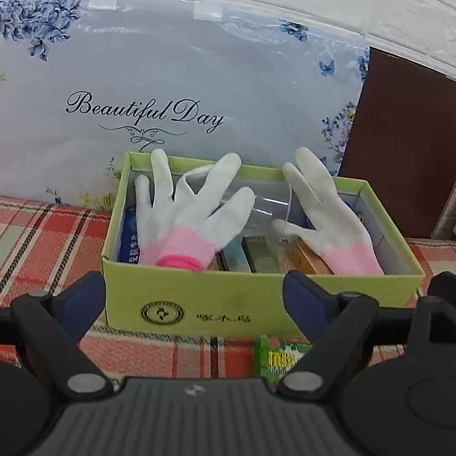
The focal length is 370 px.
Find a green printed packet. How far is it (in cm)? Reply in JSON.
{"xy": [274, 354], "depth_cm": 27.4}
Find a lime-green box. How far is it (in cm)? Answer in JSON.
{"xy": [145, 299], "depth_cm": 27.1}
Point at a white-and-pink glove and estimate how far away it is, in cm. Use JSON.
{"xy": [181, 230], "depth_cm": 30.0}
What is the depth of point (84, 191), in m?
0.443
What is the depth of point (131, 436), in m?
0.046
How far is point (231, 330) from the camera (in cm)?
29.9
